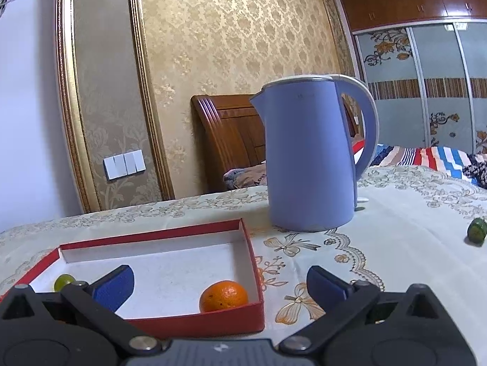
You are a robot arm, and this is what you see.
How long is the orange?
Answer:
4.1 centimeters
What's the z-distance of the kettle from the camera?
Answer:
37.0 centimeters
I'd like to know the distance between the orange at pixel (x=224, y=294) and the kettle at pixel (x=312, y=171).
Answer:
23.9 centimeters
